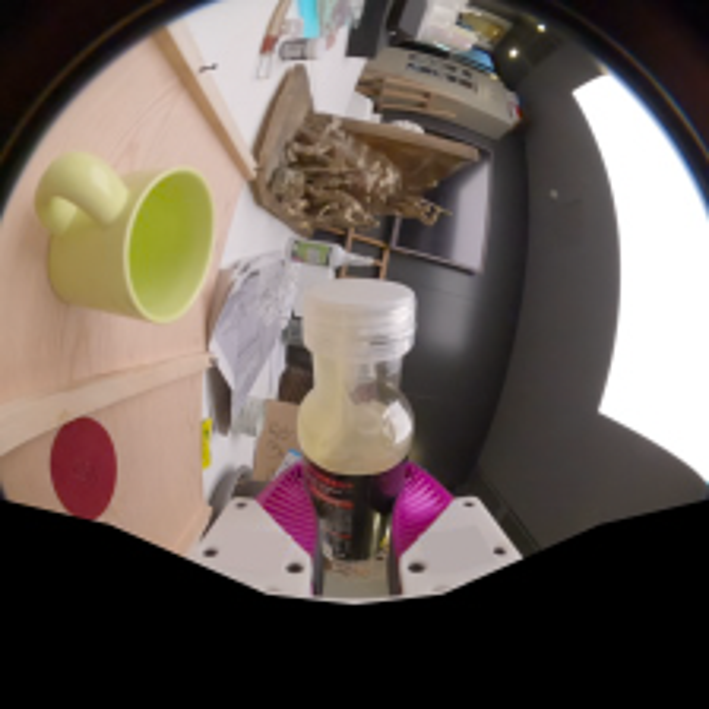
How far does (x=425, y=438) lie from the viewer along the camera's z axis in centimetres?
269.9

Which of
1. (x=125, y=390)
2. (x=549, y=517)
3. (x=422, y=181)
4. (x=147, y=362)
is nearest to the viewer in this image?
(x=125, y=390)

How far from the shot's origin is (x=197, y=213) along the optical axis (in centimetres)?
12.4

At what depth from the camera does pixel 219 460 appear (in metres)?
0.46

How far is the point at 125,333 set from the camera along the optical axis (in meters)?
0.17

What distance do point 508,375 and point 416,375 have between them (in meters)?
1.03

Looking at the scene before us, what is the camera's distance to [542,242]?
2112mm

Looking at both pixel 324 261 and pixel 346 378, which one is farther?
pixel 324 261

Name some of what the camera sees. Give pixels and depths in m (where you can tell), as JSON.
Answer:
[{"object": "magenta disc", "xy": [83, 470]}, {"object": "bench", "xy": [128, 349], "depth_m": 0.177}, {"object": "yellow-green mug", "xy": [140, 235], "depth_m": 0.126}]

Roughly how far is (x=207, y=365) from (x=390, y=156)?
22.15 inches

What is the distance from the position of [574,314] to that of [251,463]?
91.98 inches

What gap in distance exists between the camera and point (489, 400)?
2677 millimetres

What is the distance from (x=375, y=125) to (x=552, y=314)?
90.69 inches

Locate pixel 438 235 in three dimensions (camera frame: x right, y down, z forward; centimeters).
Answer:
(73.5, -105.0, 224.8)

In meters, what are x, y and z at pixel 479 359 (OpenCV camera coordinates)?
(1.234, 0.062, 2.584)

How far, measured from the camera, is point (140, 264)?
13.4 cm

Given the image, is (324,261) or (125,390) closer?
(125,390)

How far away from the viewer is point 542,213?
81.25 inches
